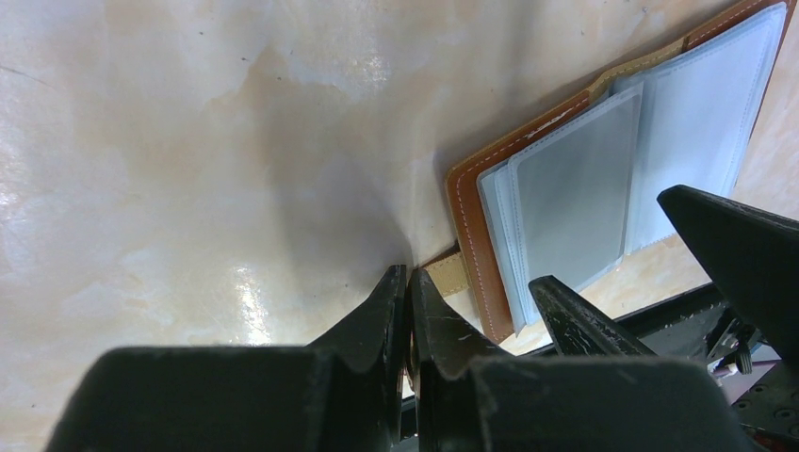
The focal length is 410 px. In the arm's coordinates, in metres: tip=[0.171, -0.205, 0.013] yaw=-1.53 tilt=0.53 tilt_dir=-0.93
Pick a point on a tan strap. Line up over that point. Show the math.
Tan strap: pixel (445, 268)
Where the gripper would land: (401, 273)
Gap right in the image ~ 0.019 m
Gap up in the image ~ -0.004 m
Image right, in the arm's axes = (cos(yaw), sin(yaw)) = (cos(-1.53), sin(-1.53)) = (0.041, -0.999)
Image up, in the arm's axes = (-sin(yaw), cos(yaw)) = (0.999, 0.041)
Move = gap right * image right + gap up * image up = 0.019 * (0.041, -0.999) + (-0.004) * (0.999, 0.041) = (-0.003, -0.019) m
New position = tip + move = (0.171, -0.205) + (-0.003, -0.019) = (0.168, -0.224) m
Distance to move = sqrt((-0.003)**2 + (-0.019)**2) = 0.019 m
Already lined up (within 0.02 m)? 0.019 < 0.02, so yes
